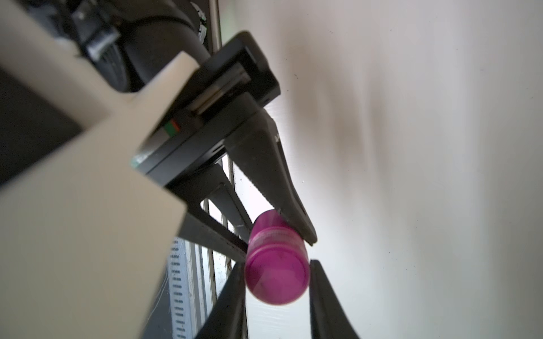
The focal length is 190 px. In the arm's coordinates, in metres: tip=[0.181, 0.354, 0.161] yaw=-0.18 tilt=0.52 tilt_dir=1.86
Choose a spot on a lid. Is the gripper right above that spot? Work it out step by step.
Lid: at (276, 277)
Where the gripper would land: (274, 275)
Gap right in the picture ~ 0.002 m
Gap up in the picture ~ 0.000 m
Picture right, in the arm's axes = (cos(yaw), sin(yaw)) = (cos(-0.18), sin(-0.18)) = (0.984, -0.179)
Picture up, in the arm's axes = (-sin(yaw), cos(yaw)) = (0.179, 0.984)
Move = gap right * picture right + gap up * picture up = 0.002 * (0.984, -0.179) + 0.000 * (0.179, 0.984) = (0.002, 0.000) m
Target = tip + move = (0.181, 0.354) + (0.002, 0.000) = (0.183, 0.354) m
Distance to move = sqrt(0.002**2 + 0.000**2) = 0.002 m
Lined up (within 0.02 m)? 0.002 < 0.02, so yes
